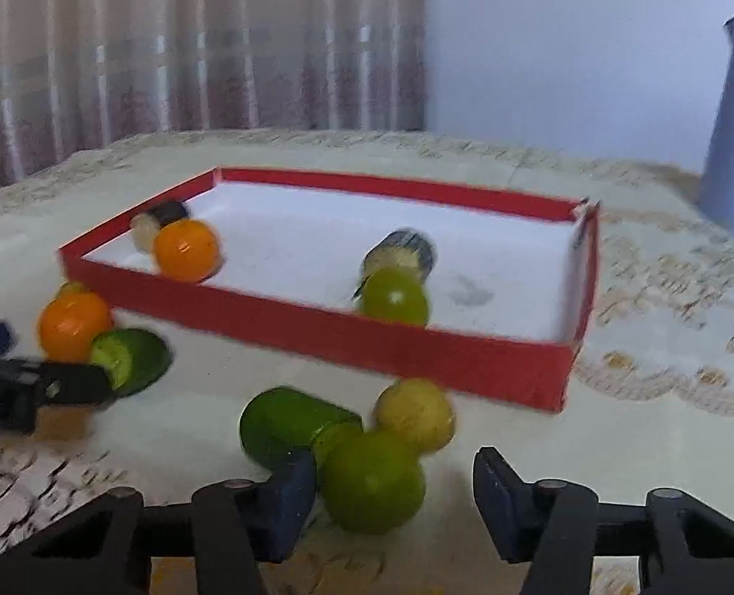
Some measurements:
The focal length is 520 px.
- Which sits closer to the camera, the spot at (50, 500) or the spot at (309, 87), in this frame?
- The spot at (50, 500)
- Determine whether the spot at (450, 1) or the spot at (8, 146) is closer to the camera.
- The spot at (8, 146)
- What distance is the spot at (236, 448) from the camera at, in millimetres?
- 197mm
